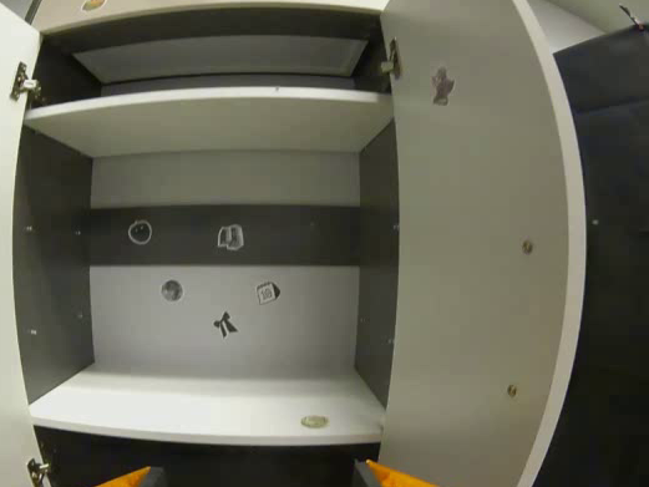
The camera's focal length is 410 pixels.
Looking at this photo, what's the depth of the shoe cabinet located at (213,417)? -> Roughly 45.4 cm from the viewpoint.
